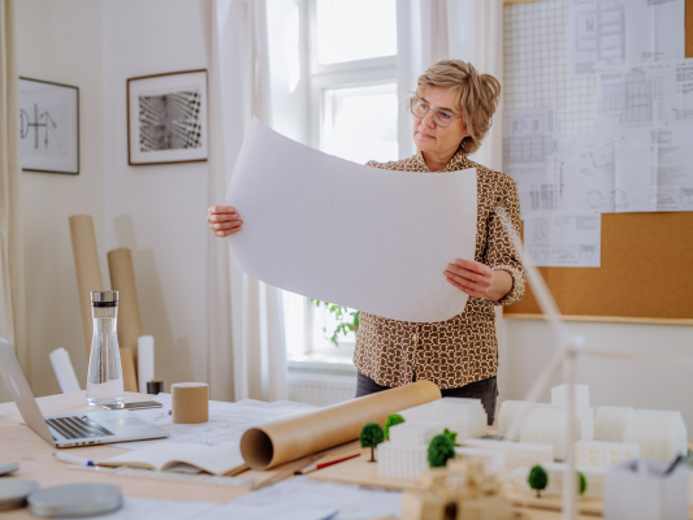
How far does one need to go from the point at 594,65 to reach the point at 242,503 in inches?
84.9

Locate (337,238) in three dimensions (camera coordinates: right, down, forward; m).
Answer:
(-0.02, -0.05, 1.48)

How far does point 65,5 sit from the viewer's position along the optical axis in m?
3.52

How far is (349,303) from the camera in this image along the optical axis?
1486 millimetres

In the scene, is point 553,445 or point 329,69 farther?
point 329,69

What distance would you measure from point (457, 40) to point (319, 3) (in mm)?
944

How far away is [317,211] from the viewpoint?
1.48 m

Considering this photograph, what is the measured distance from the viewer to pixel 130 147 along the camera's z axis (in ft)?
11.9

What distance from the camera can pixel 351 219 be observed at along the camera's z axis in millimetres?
1468

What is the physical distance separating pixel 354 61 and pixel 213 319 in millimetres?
1367

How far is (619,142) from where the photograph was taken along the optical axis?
2.51 meters

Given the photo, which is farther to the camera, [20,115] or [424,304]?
[20,115]

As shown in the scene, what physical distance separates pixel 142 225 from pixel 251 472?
2700 mm

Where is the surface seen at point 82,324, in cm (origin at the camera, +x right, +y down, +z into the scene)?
(-135, 33, 355)

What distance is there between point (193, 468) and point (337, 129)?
2391 mm

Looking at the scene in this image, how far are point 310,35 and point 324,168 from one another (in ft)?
6.92

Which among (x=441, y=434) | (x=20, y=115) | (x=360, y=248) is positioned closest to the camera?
(x=441, y=434)

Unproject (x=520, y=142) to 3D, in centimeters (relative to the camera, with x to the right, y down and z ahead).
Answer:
(67, -45, 266)

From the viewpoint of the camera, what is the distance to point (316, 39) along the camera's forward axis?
336 centimetres

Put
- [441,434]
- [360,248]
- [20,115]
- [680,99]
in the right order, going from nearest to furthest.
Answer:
[441,434] → [360,248] → [680,99] → [20,115]

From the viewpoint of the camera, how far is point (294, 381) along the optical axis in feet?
10.5

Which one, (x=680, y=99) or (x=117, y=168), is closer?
(x=680, y=99)

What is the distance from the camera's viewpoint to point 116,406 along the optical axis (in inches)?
67.0
